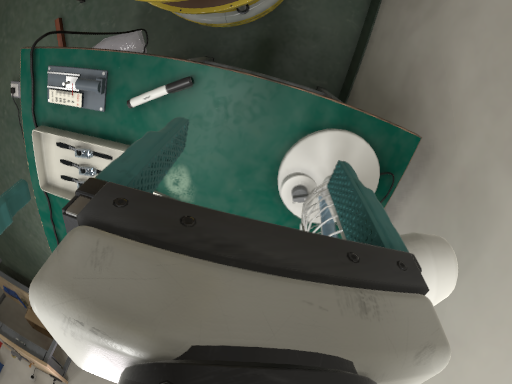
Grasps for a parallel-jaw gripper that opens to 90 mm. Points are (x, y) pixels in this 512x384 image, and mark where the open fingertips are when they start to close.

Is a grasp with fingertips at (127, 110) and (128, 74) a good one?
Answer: No

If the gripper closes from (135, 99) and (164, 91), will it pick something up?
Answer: No

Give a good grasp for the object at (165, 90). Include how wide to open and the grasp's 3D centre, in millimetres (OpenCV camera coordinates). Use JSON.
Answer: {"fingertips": [[156, 82], [163, 101]], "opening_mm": 38, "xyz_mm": [-174, -181, 421]}

